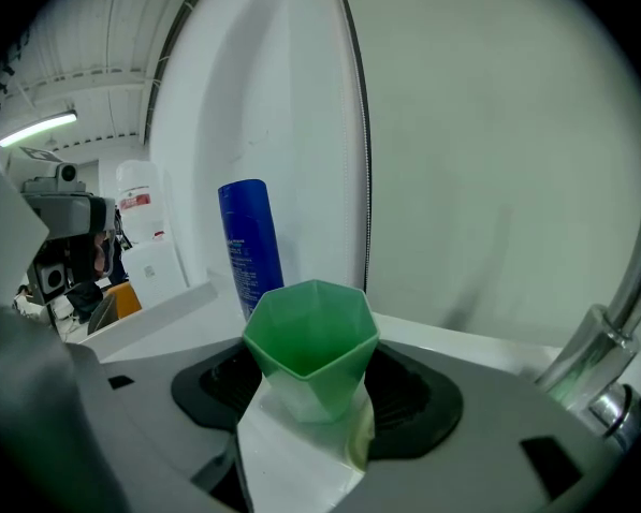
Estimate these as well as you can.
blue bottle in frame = True
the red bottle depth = Not in frame
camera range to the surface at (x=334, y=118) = 0.202 m
